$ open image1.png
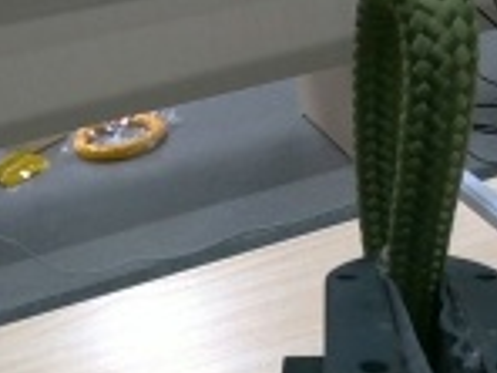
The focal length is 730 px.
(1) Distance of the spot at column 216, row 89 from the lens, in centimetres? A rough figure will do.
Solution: 168 cm
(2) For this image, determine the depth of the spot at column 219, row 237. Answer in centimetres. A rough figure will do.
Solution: 175 cm
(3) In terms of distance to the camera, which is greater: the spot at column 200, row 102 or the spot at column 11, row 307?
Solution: The spot at column 200, row 102
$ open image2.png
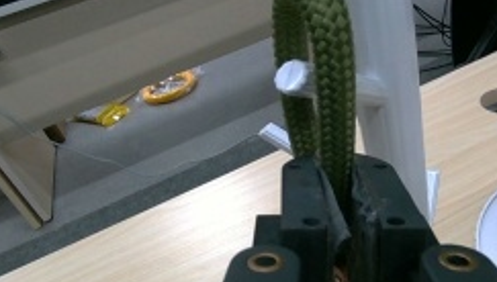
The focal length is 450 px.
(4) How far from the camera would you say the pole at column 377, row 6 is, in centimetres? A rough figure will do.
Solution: 12 cm
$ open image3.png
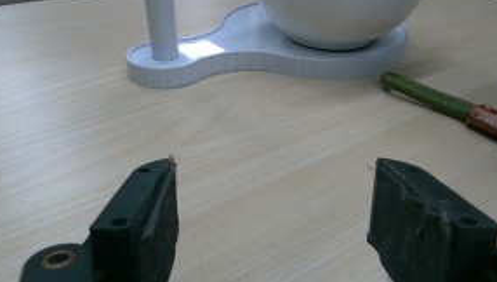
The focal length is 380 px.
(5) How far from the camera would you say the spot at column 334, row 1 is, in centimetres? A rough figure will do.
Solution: 26 cm
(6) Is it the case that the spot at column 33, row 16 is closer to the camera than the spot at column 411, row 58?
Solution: No
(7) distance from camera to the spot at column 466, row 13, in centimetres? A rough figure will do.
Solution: 45 cm
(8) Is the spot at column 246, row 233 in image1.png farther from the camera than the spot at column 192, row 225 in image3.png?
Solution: Yes
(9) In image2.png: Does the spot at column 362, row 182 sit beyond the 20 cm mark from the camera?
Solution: No
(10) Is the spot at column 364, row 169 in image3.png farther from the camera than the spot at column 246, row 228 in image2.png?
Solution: No
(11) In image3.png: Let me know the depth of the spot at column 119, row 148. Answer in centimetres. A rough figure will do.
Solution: 21 cm
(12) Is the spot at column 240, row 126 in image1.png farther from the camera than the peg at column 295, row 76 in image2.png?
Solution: Yes
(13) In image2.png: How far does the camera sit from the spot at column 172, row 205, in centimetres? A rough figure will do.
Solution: 44 cm
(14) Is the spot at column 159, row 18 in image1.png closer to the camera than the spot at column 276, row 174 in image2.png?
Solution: No
